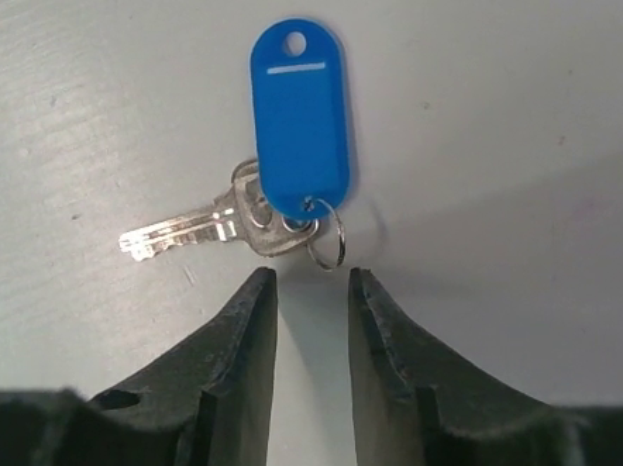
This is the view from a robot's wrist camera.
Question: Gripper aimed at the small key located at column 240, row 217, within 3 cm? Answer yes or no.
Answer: yes

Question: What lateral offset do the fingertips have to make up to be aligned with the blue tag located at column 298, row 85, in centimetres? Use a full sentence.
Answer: To be in line with the blue tag located at column 298, row 85, the fingertips should slide 0.3 cm left.

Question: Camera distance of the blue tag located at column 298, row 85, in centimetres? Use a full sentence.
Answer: The estimated depth of the blue tag located at column 298, row 85 from the camera is 14.9 cm.

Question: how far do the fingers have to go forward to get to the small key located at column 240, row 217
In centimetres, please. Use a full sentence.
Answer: The forward distance from the fingertips along the tool axis to the small key located at column 240, row 217 is 1.6 cm.

